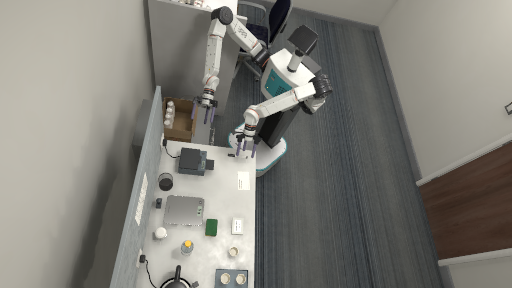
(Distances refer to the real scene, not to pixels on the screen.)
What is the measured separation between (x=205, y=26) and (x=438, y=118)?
2.633 metres

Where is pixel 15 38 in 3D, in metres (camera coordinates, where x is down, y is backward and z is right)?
(-0.267, -0.729, -0.609)

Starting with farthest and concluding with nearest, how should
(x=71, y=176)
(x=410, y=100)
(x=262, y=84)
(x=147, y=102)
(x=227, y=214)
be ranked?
(x=410, y=100)
(x=147, y=102)
(x=262, y=84)
(x=227, y=214)
(x=71, y=176)

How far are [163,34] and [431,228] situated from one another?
125.84 inches

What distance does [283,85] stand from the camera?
1858 mm

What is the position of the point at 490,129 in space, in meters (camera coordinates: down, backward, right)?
(-0.129, -2.559, 2.084)

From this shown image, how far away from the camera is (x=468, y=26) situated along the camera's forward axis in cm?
291.1

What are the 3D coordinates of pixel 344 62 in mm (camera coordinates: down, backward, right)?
(-1140, -4027, 1238)

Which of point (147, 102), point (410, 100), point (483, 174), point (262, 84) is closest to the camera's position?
point (262, 84)

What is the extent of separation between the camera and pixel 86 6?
1.110m

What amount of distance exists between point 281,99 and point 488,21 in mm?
2556

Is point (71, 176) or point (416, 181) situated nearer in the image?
point (71, 176)

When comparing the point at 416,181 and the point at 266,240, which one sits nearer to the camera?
the point at 266,240

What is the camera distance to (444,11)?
3239 millimetres

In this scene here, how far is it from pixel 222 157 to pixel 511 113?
2423mm

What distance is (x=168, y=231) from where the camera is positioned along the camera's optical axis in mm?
1632

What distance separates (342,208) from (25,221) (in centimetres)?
262.2

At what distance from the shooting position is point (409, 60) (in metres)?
3.698

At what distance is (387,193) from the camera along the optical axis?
3.147 metres

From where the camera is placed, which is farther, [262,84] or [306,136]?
[306,136]

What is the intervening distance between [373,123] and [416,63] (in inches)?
35.65

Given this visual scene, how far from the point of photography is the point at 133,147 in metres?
2.121

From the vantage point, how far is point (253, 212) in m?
1.803
